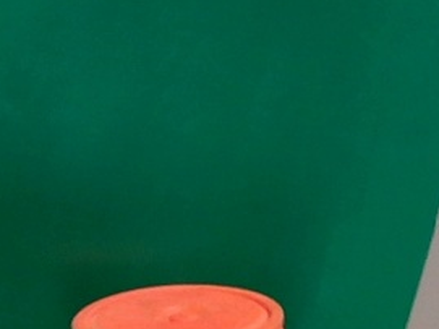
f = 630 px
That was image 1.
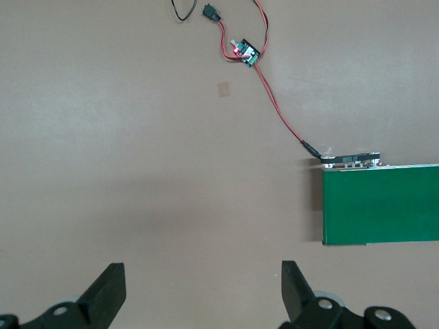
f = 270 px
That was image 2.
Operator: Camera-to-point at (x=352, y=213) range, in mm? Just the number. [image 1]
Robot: 189
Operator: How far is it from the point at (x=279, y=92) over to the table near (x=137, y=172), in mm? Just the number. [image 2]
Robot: 359
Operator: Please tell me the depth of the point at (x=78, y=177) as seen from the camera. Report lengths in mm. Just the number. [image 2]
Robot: 620
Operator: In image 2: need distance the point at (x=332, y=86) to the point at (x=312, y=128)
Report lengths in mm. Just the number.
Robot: 95
